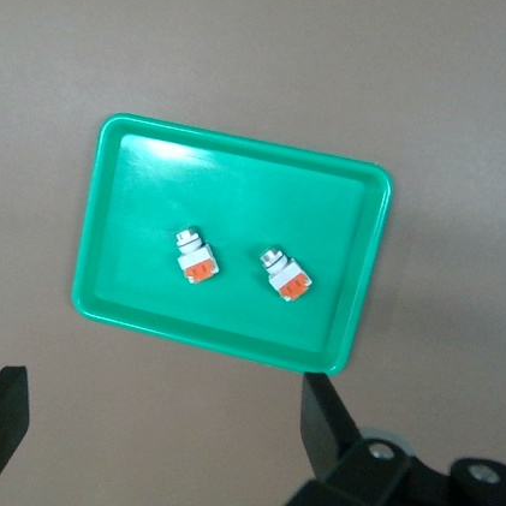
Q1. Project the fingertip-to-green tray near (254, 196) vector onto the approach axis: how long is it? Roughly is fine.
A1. 40 centimeters

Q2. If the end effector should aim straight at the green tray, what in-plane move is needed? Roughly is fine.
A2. Right: 8 centimeters, then up: 6 centimeters

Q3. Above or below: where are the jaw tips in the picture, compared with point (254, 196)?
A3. Below

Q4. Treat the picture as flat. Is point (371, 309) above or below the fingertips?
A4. Above

